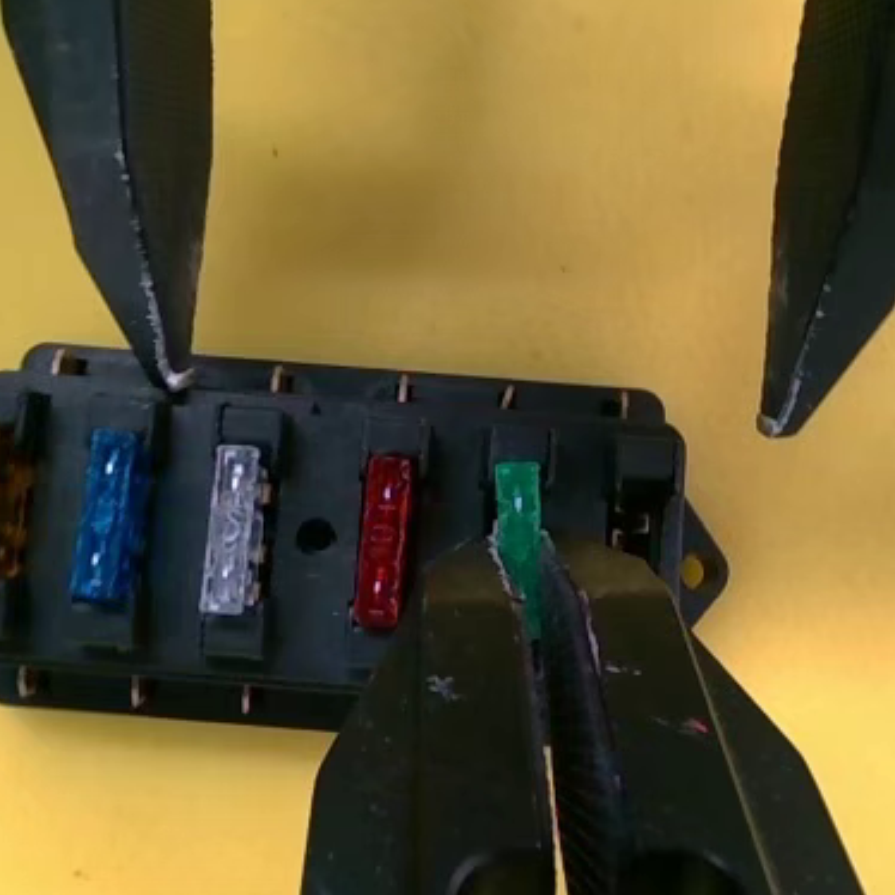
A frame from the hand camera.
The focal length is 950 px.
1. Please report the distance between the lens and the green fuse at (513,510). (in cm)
Roughly 10.8cm from the viewpoint.
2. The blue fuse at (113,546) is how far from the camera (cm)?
It's about 11.1cm away.
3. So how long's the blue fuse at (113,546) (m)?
Approximately 0.021m.
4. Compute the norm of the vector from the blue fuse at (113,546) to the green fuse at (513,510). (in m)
Roughly 0.047m in a straight line.
